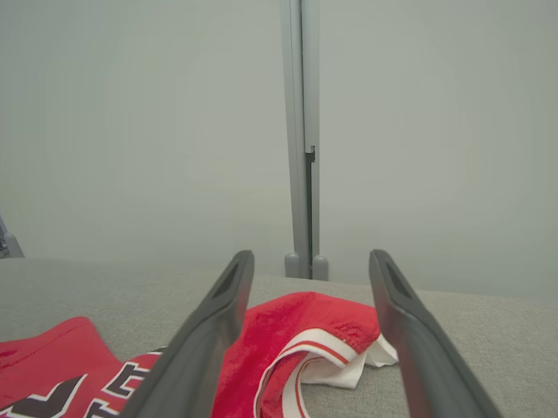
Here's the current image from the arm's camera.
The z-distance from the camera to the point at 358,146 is 24 inches.
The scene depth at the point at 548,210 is 21 inches.
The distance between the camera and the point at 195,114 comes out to 27 inches.
